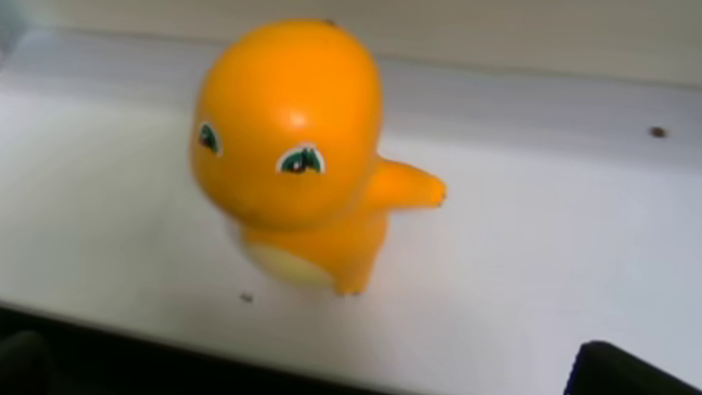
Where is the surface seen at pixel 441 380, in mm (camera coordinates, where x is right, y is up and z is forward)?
(37, -78, 234)

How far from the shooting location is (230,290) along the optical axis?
254mm

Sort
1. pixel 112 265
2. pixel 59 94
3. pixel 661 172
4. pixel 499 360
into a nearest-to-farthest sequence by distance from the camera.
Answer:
1. pixel 499 360
2. pixel 112 265
3. pixel 661 172
4. pixel 59 94

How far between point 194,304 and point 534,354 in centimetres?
15.3

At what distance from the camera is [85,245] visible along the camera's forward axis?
26.7 centimetres

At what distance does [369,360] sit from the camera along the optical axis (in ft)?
0.780

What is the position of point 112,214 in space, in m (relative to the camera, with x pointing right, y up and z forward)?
(-0.128, -0.009, 0.277)

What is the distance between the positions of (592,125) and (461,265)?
0.112m

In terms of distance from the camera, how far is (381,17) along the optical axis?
0.307 metres

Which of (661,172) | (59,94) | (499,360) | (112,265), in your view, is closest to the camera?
(499,360)

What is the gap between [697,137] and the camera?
30.2 centimetres

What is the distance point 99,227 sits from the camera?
27.3 centimetres

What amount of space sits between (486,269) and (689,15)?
6.16 inches

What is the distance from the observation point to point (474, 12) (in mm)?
296

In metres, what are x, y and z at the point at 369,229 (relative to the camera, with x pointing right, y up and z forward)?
(0.006, -0.012, 0.213)

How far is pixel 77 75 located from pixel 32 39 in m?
0.058

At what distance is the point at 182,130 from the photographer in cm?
30.7

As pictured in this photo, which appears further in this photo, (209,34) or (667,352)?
(209,34)

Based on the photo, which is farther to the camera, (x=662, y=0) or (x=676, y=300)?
(x=662, y=0)

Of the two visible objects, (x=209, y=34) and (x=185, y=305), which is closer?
(x=185, y=305)

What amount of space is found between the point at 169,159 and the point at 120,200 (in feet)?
0.117

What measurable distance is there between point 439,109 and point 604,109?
0.087 metres

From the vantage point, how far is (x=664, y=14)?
28.4 centimetres
